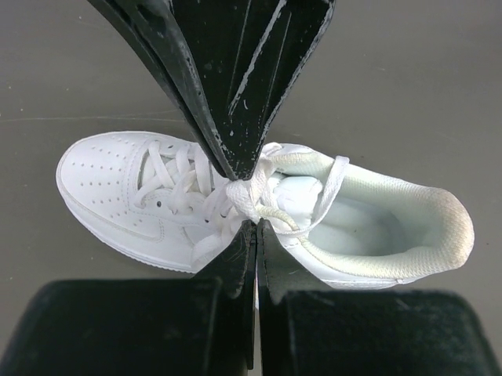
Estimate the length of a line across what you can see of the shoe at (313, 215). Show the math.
Physical span: about 27.0 cm
Edges: (58, 189), (473, 232)
Span in the image = sqrt((473 - 58)^2 + (232 - 189)^2) = 417 px
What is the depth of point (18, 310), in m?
0.247
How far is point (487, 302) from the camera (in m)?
0.256
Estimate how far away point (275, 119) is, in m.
0.297
